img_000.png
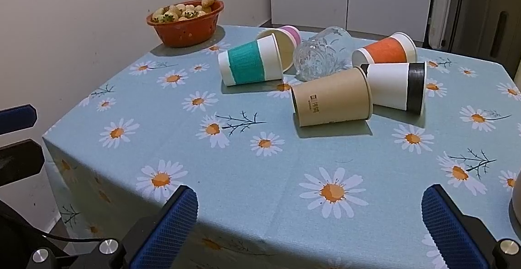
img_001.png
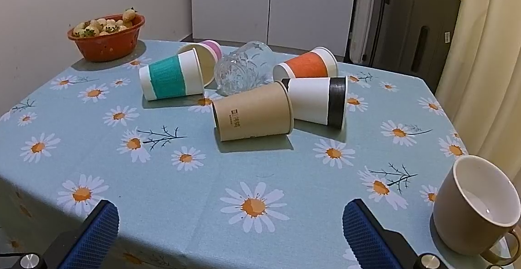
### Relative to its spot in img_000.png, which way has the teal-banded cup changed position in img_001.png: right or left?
left

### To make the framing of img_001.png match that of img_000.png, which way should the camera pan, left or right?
left

